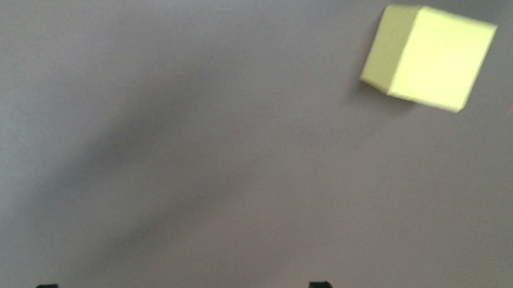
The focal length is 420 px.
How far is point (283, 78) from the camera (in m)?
0.364
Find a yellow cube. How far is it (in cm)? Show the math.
Pixel: (426, 54)
Endpoints: (375, 37), (477, 71)
Size in pixels = sqrt((477 - 375)^2 + (71 - 37)^2) = 108 px
Real size: about 8.1 cm
Distance = focal length * real size / size in pixels = 420 * 8.1 / 108 = 31.5 cm
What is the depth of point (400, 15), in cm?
32.4
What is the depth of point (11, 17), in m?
0.345
